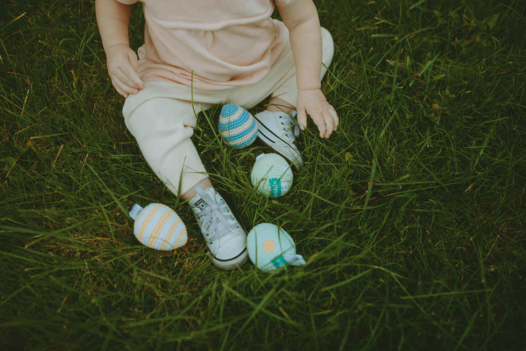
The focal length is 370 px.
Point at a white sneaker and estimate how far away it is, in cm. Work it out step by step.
Position in the image: (219, 228)
Endpoints: (198, 186), (237, 265)
Size in pixels = √((237 − 198)² + (265 − 186)²) = 88 px
Physical size ≈ 12.4 cm
Distance from the camera = focal length × physical size ÷ size in pixels = 370 × 12.4 ÷ 88 = 52.1 cm
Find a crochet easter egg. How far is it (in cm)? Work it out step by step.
Position in the image: (271, 248)
Endpoints: (248, 233), (303, 264)
Size in pixels = √((303 − 248)² + (264 − 233)²) = 63 px
Physical size ≈ 8.3 cm
Distance from the camera = focal length × physical size ÷ size in pixels = 370 × 8.3 ÷ 63 = 48.7 cm
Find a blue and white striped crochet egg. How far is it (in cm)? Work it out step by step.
Position in the image: (158, 227)
Endpoints: (130, 211), (185, 242)
Size in pixels = √((185 − 130)² + (242 − 211)²) = 63 px
Physical size ≈ 8.3 cm
Distance from the camera = focal length × physical size ÷ size in pixels = 370 × 8.3 ÷ 63 = 48.7 cm
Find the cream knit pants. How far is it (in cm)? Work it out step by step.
Position in the image: (178, 117)
Endpoints: (140, 146), (332, 47)
Size in pixels = √((332 − 140)² + (146 − 47)²) = 216 px
Physical size ≈ 31.7 cm
Distance from the camera = focal length × physical size ÷ size in pixels = 370 × 31.7 ÷ 216 = 54.3 cm
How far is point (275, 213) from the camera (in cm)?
55.1
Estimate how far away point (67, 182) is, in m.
0.559
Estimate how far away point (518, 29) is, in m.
0.700
